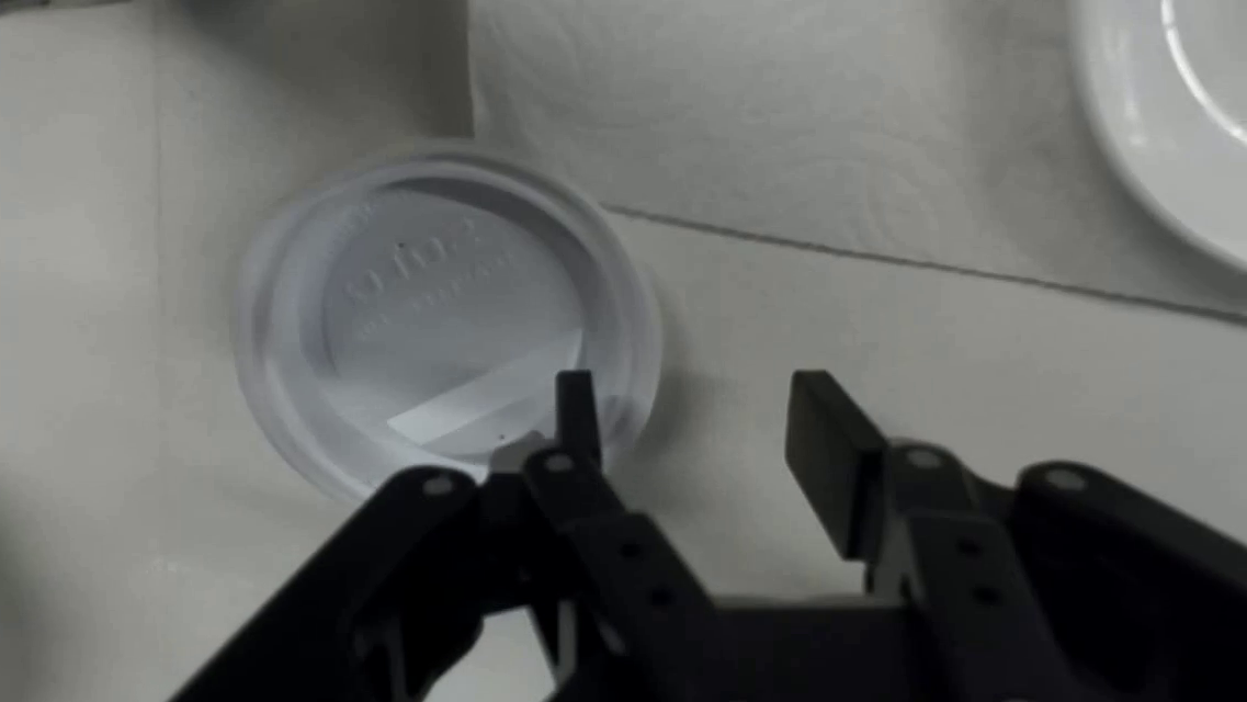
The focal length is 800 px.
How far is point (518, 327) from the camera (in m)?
0.187
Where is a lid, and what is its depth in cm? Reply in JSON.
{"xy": [440, 281], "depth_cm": 18.4}
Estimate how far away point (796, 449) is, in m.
0.164
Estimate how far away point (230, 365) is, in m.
0.215
